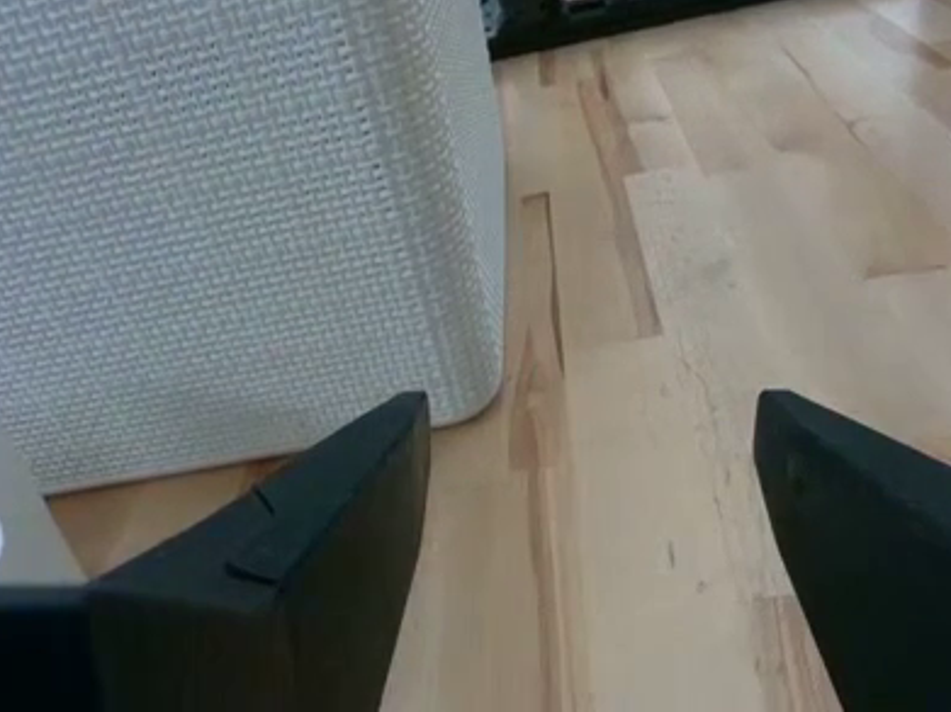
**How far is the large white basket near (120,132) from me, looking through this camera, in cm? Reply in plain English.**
Its depth is about 24.9 cm.

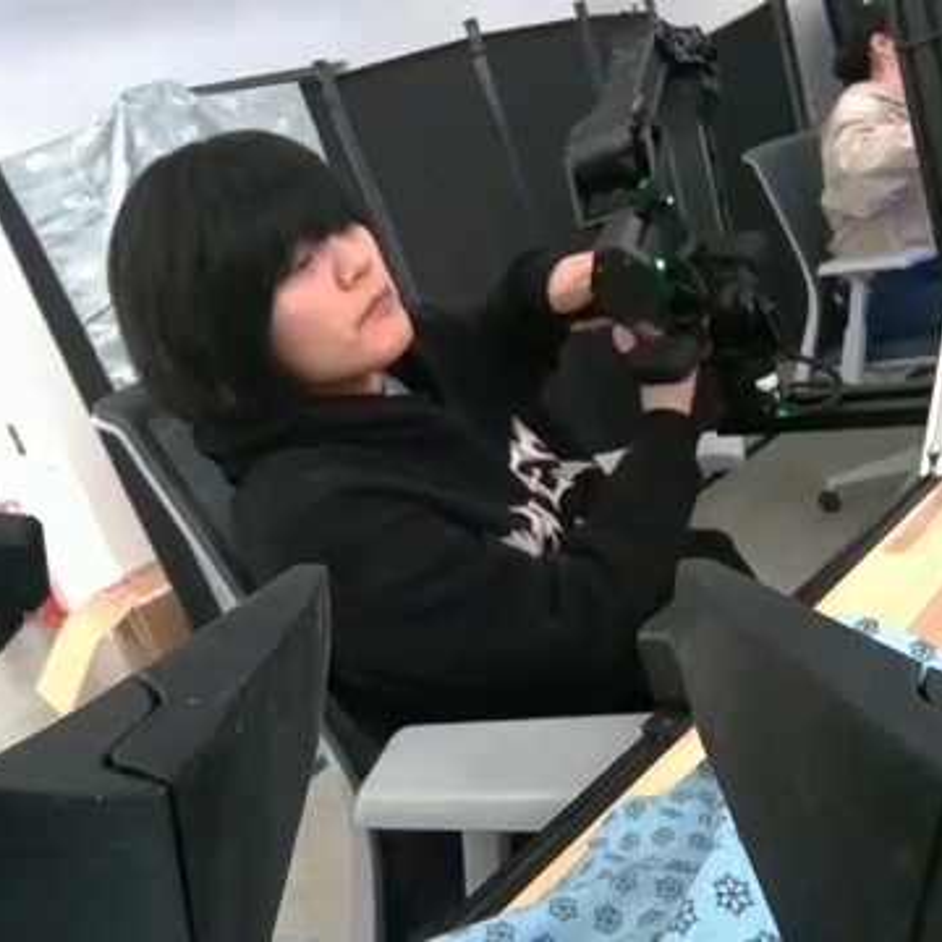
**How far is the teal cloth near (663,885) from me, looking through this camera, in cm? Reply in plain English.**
Its depth is about 34.8 cm.

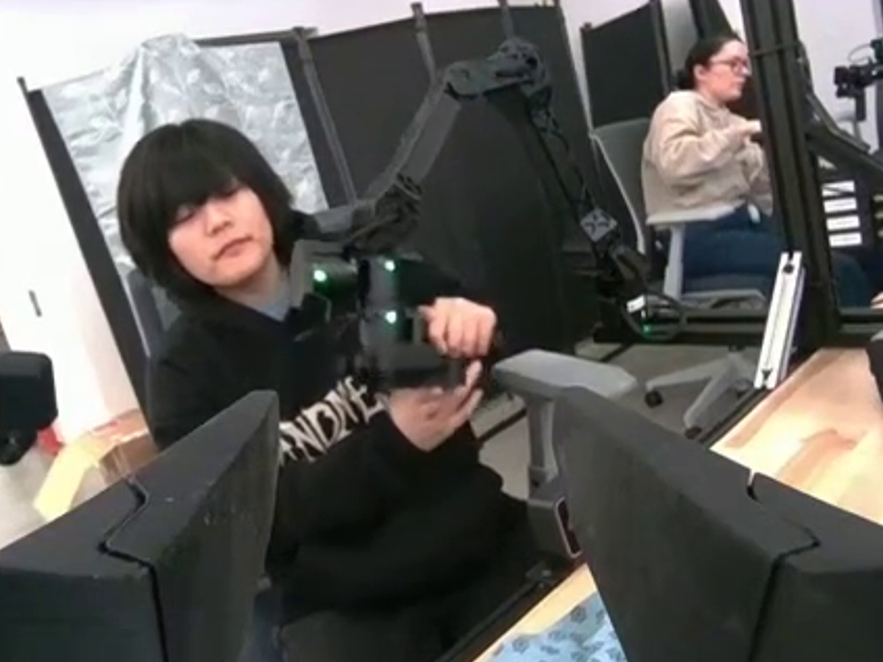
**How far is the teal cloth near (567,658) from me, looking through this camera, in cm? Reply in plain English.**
Its depth is about 37.2 cm.

